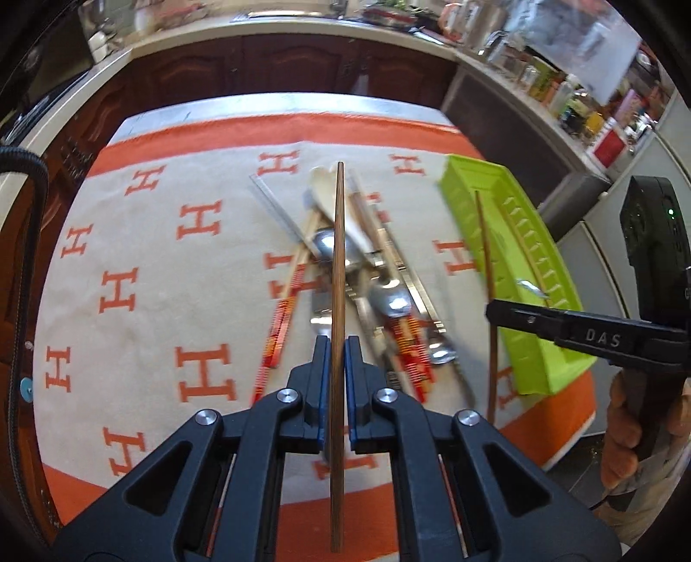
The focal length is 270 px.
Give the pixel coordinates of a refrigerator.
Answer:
(605, 281)

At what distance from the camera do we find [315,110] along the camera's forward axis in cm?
38.6

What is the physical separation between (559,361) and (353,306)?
266 mm

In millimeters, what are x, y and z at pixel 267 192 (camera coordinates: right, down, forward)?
(-77, -85, 272)

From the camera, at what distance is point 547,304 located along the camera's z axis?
259 millimetres

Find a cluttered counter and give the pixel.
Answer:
(561, 87)

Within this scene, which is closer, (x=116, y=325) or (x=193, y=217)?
(x=116, y=325)

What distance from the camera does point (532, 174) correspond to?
21.98 inches

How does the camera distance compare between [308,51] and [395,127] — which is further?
[308,51]

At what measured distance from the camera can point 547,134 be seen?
0.46m

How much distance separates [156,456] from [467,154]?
0.53m

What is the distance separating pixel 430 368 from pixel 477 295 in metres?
0.10

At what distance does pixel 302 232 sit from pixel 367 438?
0.684ft

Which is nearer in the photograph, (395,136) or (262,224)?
(262,224)

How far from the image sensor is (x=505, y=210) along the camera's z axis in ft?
1.08

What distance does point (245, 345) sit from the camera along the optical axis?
0.19 m

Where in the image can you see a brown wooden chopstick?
(338, 268)

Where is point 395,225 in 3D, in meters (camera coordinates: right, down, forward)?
(0.061, -0.049, 0.279)

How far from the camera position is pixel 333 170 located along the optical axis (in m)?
0.30

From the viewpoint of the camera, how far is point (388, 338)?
21.3 centimetres
